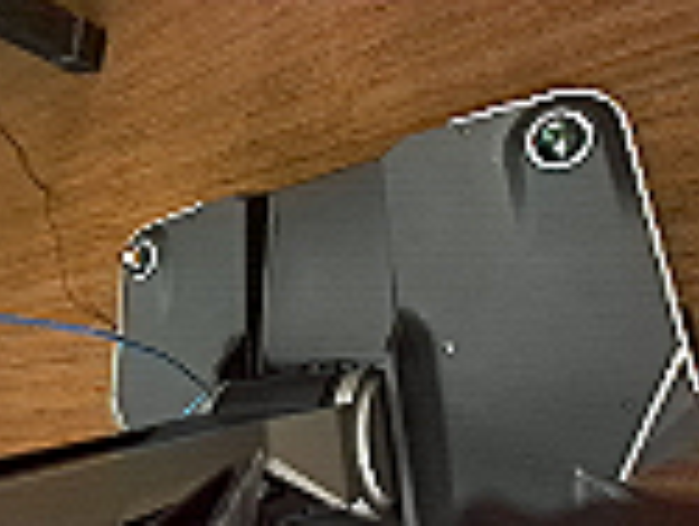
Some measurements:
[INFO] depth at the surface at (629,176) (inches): 17.0
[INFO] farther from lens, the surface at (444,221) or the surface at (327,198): surface at (327,198)
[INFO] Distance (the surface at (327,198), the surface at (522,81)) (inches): 10.3
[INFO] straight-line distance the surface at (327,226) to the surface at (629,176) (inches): 12.9
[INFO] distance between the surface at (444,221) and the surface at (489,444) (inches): 8.2
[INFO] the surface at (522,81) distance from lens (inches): 22.1
